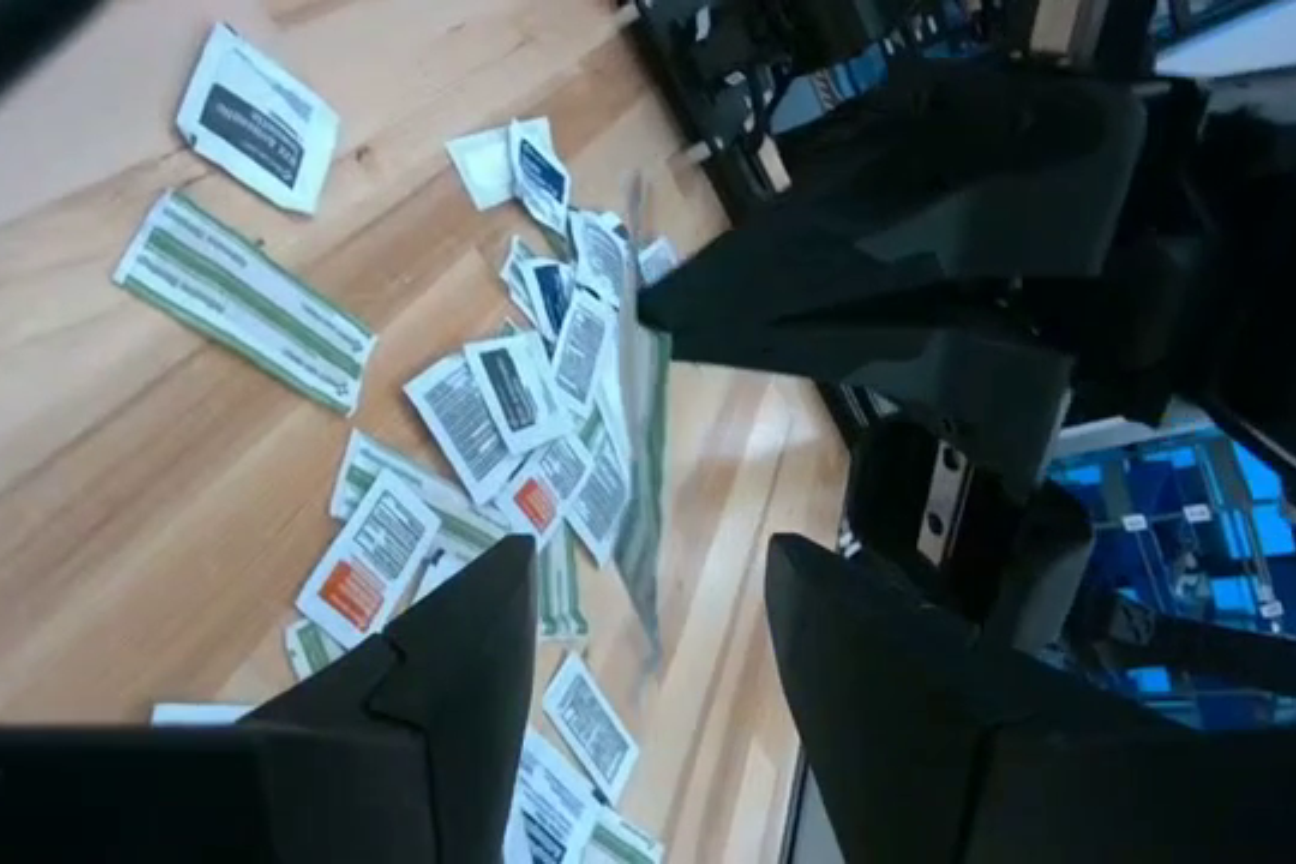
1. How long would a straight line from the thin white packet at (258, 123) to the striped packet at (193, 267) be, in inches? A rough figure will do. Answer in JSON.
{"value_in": 3}
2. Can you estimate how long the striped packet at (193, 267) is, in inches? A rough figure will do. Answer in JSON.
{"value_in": 3}
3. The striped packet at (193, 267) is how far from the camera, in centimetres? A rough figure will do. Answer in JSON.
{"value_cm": 24}
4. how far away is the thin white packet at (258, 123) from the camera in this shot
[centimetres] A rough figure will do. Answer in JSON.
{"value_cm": 27}
